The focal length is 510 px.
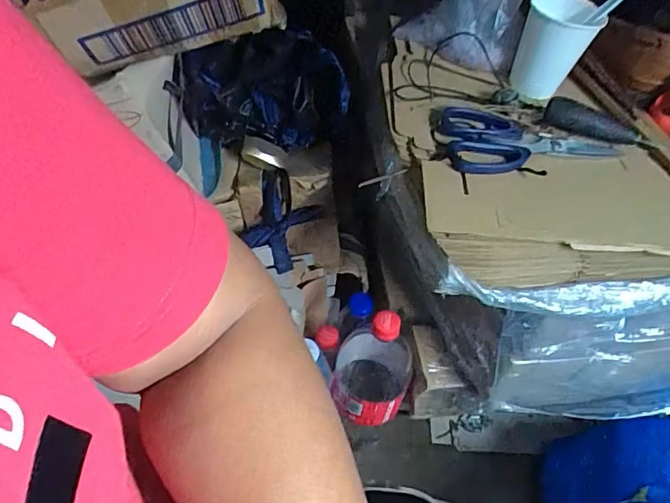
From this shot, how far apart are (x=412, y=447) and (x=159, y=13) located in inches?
25.99

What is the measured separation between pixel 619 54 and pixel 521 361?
332mm

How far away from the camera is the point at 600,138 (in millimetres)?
492

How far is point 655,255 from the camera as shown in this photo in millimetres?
424

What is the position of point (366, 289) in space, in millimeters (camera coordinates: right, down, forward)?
(43, 52, 693)

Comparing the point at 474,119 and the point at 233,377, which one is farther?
the point at 474,119

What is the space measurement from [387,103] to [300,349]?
1.119 ft

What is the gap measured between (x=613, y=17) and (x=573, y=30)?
1.91 inches

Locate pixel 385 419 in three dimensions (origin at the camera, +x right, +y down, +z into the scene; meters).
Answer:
(0.063, 0.208, 0.630)

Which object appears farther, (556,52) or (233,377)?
(556,52)

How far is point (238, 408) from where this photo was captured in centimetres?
20.6

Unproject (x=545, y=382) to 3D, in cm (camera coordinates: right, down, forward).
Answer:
(22.8, 14.2, 55.0)

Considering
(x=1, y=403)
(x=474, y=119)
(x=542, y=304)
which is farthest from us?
(x=474, y=119)

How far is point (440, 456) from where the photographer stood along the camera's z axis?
76.6 cm

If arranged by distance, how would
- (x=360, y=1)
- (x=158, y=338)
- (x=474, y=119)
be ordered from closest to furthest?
(x=158, y=338) → (x=474, y=119) → (x=360, y=1)

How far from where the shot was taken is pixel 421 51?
556 millimetres

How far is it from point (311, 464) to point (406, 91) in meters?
0.41

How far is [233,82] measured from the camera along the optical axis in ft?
1.78

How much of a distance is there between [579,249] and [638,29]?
0.26 m

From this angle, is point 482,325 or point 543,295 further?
point 482,325

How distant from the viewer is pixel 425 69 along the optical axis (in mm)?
544

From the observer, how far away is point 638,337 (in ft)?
1.51

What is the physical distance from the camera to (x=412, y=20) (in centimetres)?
56.8
